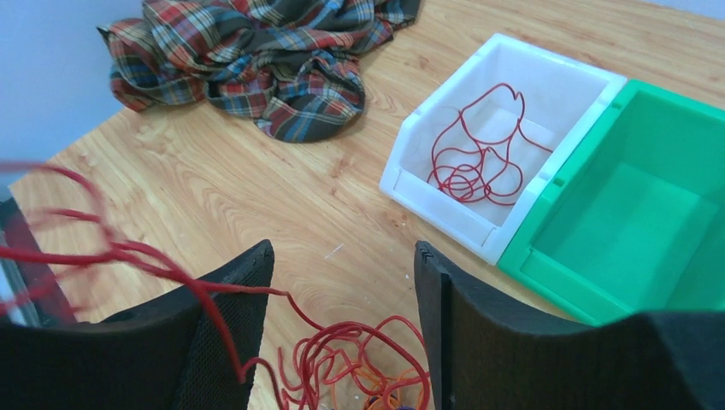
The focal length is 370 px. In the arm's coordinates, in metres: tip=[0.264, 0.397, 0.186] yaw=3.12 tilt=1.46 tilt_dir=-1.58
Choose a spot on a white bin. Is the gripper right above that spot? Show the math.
White bin: at (567, 89)
Where the gripper would land: (384, 347)
Error right in the image ≈ 0.176 m
Error up in the image ≈ 0.198 m
Image right, in the arm's axes = (cos(yaw), sin(yaw)) = (cos(3.12), sin(3.12)) = (-1.000, 0.022)
Image up, in the arm's axes = (-sin(yaw), cos(yaw)) = (-0.022, -1.000)
Move = error right · image right + error up · image up = 0.176 · (-1.000, 0.022) + 0.198 · (-0.022, -1.000) = (-0.180, -0.194) m
Goal = tip + move = (0.264, 0.397) + (-0.180, -0.194) = (0.084, 0.203) m
Length of the move = √((-0.180)² + (-0.194)²) = 0.265 m
Lined up (within 0.02 m)? 0.265 ≥ 0.02, so no
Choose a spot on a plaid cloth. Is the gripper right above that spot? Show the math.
Plaid cloth: at (257, 55)
Where the gripper would land: (384, 347)
Error right in the image ≈ -0.126 m
Error up in the image ≈ 0.302 m
Image right, in the arm's axes = (cos(yaw), sin(yaw)) = (cos(3.12), sin(3.12)) = (-1.000, 0.022)
Image up, in the arm's axes = (-sin(yaw), cos(yaw)) = (-0.022, -1.000)
Move = error right · image right + error up · image up = -0.126 · (-1.000, 0.022) + 0.302 · (-0.022, -1.000) = (0.119, -0.305) m
Goal = tip + move = (0.264, 0.397) + (0.119, -0.305) = (0.383, 0.092) m
Length of the move = √(0.119² + (-0.305)²) = 0.327 m
Lined up (within 0.02 m)? 0.327 ≥ 0.02, so no
